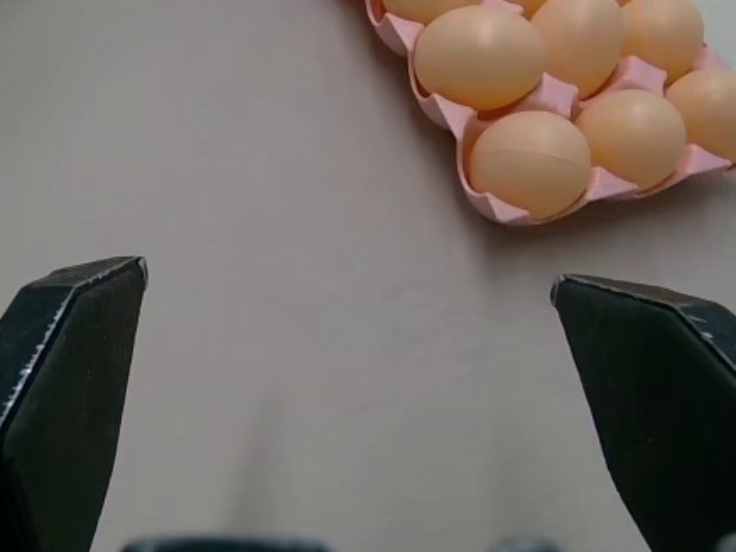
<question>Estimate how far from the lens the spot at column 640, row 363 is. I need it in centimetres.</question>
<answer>Roughly 8.4 centimetres from the viewpoint.</answer>
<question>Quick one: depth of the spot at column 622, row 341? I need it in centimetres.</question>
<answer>The spot at column 622, row 341 sits about 8.9 centimetres away.</answer>
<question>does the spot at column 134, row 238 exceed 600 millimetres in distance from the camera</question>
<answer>No.</answer>
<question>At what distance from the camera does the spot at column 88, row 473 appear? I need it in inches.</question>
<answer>2.9 inches or so.</answer>
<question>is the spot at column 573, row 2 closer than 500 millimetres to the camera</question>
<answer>Yes.</answer>
